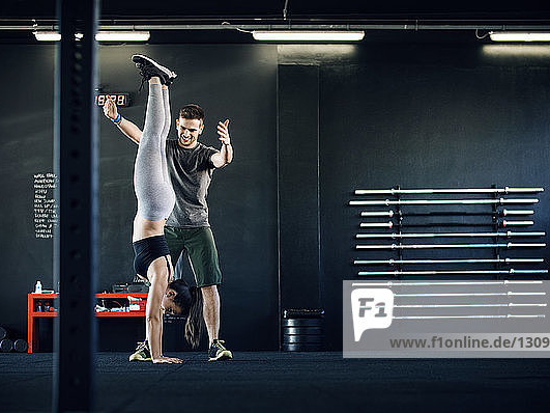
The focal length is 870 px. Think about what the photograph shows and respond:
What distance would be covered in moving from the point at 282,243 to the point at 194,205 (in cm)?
158

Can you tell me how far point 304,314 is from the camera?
349 inches

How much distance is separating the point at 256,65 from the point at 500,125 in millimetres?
2799

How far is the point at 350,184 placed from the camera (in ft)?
31.2

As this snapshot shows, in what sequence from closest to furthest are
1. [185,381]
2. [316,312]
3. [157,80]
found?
[185,381] → [157,80] → [316,312]

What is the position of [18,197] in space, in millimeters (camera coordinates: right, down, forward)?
(-2795, -96, 9437)

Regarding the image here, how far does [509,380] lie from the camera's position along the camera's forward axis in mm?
5004

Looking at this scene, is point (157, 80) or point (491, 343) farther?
point (491, 343)

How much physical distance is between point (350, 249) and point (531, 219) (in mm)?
2025

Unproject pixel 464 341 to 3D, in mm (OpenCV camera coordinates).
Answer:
(1992, 1421, 9091)

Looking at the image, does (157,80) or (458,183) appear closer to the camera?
(157,80)

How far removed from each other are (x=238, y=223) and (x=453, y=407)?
5.96 m

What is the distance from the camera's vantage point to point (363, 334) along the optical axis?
926 centimetres

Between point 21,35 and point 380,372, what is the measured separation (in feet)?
19.2

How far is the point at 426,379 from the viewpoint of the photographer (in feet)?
16.7

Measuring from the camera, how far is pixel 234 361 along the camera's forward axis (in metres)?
7.33

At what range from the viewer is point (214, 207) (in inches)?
370

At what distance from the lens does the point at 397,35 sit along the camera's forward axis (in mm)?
9337

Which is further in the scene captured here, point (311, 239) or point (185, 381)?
point (311, 239)

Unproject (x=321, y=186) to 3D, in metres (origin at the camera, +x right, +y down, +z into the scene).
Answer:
(0.51, -0.22, 9.49)

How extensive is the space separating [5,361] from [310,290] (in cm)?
333

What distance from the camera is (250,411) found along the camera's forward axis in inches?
137

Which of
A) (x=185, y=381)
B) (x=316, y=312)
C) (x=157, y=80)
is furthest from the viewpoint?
(x=316, y=312)
